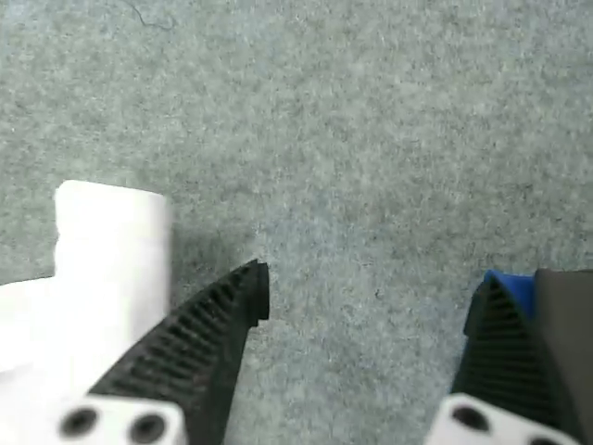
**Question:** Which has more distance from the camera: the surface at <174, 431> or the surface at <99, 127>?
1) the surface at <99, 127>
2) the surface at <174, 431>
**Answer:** 1

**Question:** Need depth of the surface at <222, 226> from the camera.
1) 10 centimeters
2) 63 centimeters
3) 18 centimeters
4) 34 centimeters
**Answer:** 3

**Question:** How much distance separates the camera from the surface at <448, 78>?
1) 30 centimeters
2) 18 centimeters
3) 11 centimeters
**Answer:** 2

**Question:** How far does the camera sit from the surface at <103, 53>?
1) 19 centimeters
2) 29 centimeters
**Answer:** 1

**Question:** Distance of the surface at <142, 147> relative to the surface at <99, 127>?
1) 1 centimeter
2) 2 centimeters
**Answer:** 2

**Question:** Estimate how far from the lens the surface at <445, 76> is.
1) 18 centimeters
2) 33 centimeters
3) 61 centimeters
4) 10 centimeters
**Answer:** 1

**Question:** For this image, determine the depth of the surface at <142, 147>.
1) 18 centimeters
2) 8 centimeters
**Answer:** 1

